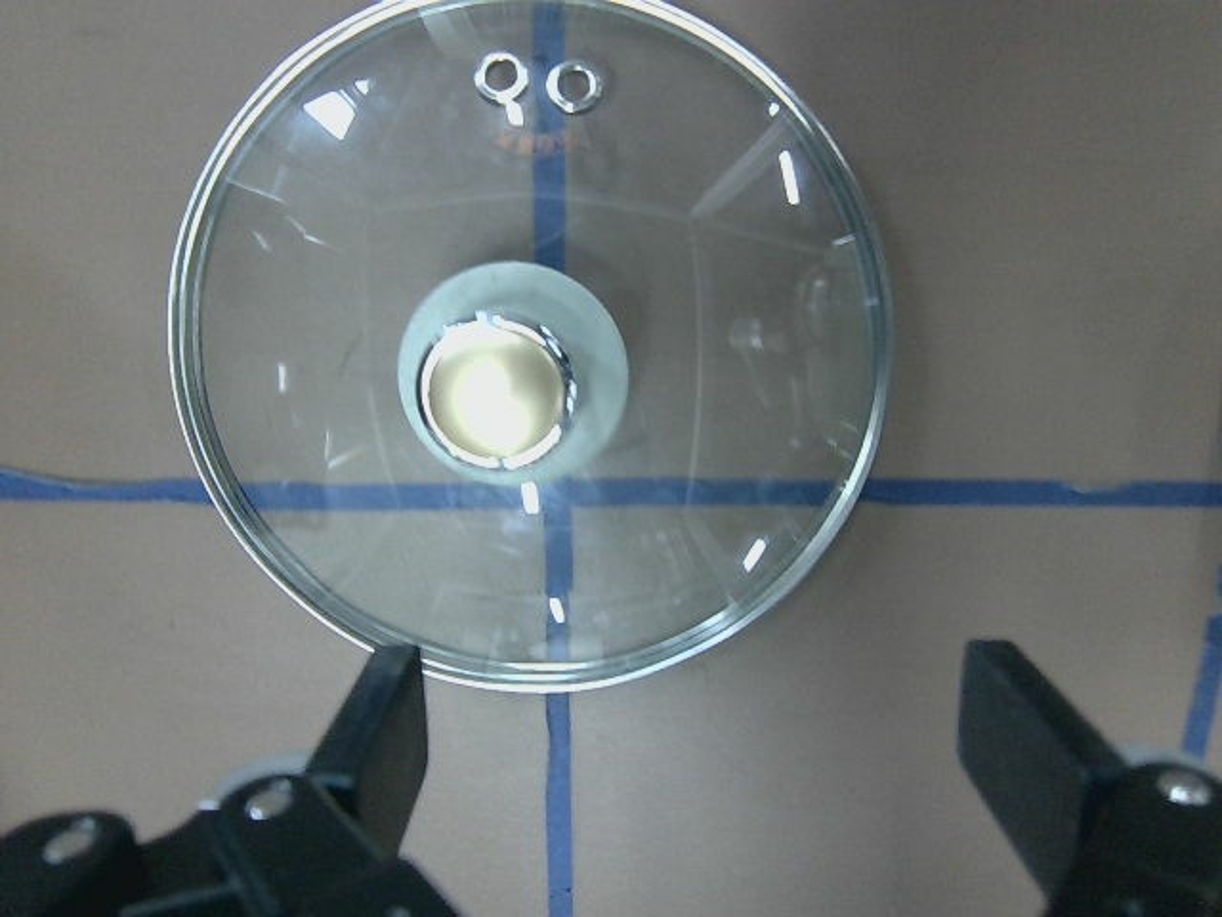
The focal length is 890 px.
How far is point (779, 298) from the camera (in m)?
0.293
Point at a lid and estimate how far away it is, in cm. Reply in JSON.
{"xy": [531, 319], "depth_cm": 24.2}
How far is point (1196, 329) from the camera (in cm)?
29.2
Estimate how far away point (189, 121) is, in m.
0.283
